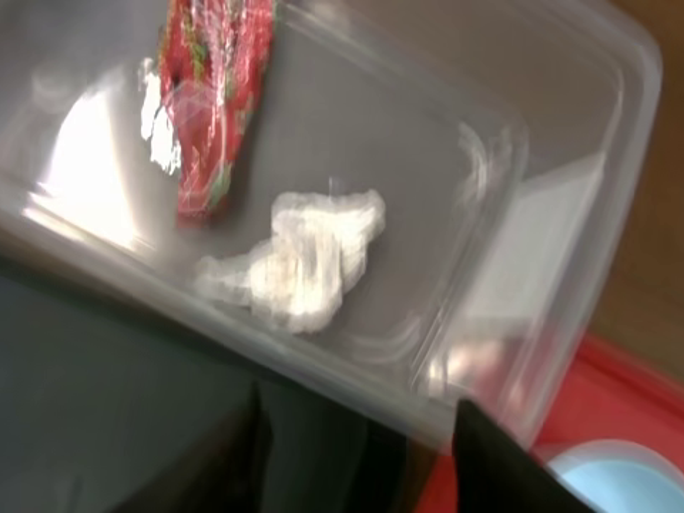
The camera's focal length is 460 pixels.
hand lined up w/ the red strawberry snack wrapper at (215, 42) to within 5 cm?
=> No
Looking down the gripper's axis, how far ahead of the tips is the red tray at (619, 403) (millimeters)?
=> 141 mm
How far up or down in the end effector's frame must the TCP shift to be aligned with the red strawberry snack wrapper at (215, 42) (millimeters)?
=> Up: 68 mm
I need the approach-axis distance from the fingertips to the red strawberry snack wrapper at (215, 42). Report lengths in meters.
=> 0.207 m
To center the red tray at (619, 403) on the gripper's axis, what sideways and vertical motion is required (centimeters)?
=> Right: 15.7 cm; down: 13.0 cm
